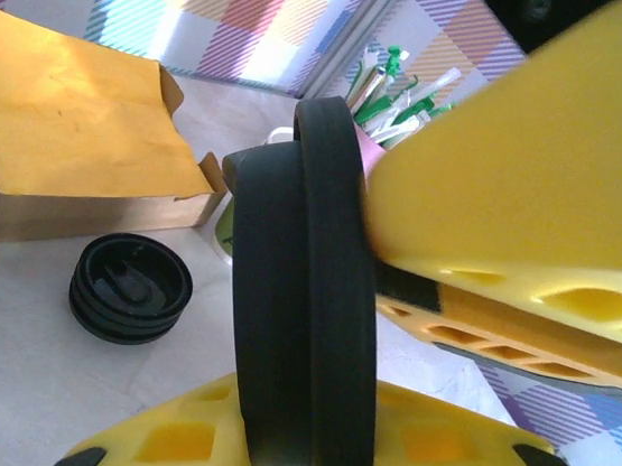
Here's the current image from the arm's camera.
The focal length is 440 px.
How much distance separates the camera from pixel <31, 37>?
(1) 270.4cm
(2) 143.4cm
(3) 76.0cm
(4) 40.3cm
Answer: 4
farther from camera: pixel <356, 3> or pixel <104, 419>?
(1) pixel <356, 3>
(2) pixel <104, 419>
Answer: 1
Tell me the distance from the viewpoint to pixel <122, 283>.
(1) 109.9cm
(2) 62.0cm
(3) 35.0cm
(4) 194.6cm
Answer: 3
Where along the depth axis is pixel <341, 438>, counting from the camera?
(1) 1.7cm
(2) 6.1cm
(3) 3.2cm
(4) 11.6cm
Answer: 2
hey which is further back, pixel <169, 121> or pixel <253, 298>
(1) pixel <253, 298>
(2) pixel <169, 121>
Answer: 2
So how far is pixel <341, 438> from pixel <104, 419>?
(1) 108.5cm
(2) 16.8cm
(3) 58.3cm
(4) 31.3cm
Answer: 4
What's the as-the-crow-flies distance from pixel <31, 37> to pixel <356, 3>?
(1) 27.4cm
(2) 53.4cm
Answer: 2
